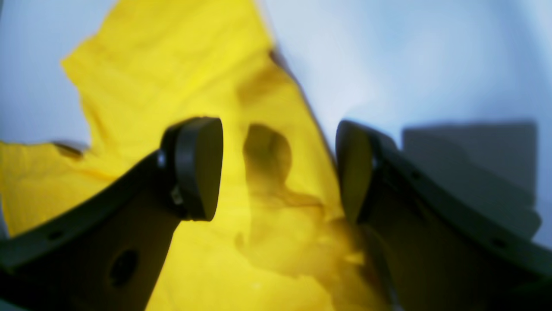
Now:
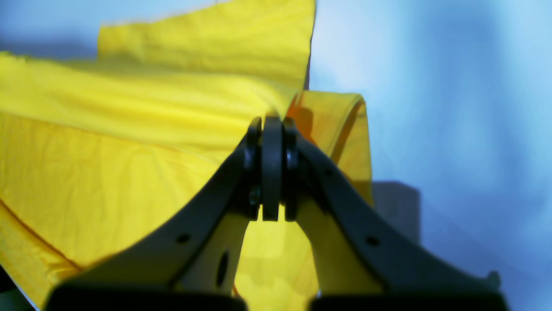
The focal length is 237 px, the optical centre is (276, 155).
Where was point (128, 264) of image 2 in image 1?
on the gripper
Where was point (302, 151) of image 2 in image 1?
on the gripper
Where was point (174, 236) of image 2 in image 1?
on the gripper
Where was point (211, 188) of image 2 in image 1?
on the gripper
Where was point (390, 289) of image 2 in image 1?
on the gripper
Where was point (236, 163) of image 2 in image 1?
on the gripper
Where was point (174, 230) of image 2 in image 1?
on the gripper
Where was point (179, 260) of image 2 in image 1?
on the gripper
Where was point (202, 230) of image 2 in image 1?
on the gripper
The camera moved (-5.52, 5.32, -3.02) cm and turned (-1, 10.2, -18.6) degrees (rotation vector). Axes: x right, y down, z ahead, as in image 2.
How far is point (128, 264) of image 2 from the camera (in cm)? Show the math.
Match in image 1: it moves with the camera, so can't triangulate
Depth ≈ 5.0 cm
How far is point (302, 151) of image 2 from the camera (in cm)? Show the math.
Match in image 1: it moves with the camera, so can't triangulate
Depth ≈ 9.3 cm
